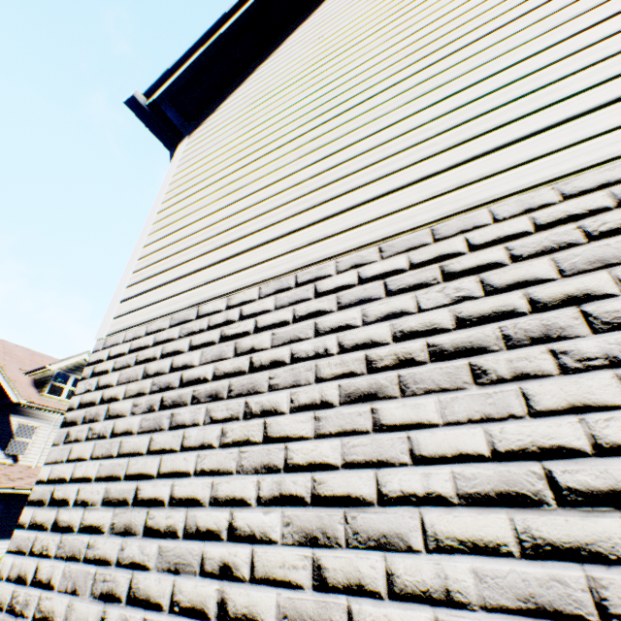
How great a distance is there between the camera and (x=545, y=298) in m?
1.12

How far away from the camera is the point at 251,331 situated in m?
1.77

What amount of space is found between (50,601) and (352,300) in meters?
2.07

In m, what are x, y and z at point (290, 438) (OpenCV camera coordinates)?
(-0.09, 0.55, 1.33)

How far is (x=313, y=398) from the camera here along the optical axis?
137cm

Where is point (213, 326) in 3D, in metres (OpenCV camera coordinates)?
(-0.61, 0.10, 1.95)

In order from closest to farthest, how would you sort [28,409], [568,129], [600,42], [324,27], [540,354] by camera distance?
[540,354] → [568,129] → [600,42] → [324,27] → [28,409]

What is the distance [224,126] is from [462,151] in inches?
122

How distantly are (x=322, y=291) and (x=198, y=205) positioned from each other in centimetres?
197

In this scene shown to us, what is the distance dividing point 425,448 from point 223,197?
2574 mm

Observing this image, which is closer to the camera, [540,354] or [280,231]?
[540,354]

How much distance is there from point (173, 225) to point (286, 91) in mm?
1901

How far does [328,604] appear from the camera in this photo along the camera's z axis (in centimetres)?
98

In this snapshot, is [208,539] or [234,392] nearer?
[208,539]

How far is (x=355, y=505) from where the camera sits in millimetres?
1085

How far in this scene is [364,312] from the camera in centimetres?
146

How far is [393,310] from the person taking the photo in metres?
1.40

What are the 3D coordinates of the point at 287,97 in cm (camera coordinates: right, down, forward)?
(-24, -223, 325)

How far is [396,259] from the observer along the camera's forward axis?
1.53 m

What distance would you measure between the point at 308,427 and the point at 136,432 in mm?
1143

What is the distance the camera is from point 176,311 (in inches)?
88.3

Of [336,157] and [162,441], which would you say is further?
[336,157]

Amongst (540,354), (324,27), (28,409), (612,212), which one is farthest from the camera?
(28,409)
